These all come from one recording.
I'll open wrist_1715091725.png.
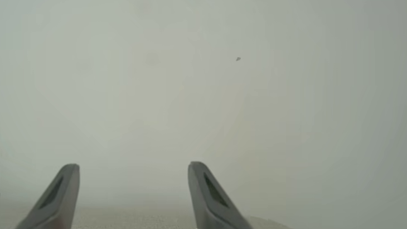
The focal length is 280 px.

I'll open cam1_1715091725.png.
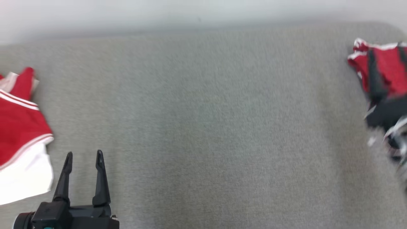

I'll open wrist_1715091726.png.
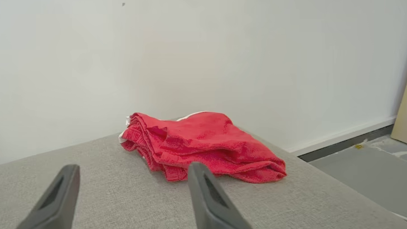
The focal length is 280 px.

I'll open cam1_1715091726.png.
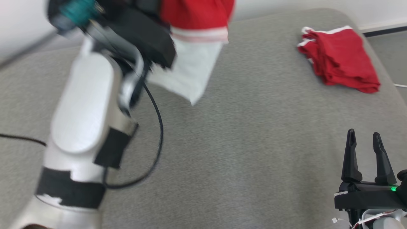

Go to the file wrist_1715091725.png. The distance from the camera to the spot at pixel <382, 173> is 57.3 centimeters.
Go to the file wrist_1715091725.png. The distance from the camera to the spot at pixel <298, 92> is 50.2 centimeters.
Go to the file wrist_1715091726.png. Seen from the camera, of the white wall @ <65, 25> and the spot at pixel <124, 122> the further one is the spot at pixel <124, 122>.
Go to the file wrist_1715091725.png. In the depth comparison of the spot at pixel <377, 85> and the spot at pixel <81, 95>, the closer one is the spot at pixel <81, 95>.
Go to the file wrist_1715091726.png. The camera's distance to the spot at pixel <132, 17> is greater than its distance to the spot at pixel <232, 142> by 26.9 centimeters.
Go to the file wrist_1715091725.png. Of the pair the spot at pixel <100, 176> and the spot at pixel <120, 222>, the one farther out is the spot at pixel <100, 176>.
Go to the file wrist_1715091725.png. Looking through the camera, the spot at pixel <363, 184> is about 57.3 centimeters away.
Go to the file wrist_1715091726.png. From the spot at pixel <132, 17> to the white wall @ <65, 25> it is 13.5 centimeters.
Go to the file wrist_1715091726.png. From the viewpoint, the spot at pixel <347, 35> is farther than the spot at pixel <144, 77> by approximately 26.1 centimeters.
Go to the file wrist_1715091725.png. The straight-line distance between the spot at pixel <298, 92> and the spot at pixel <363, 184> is 23.6 centimeters.
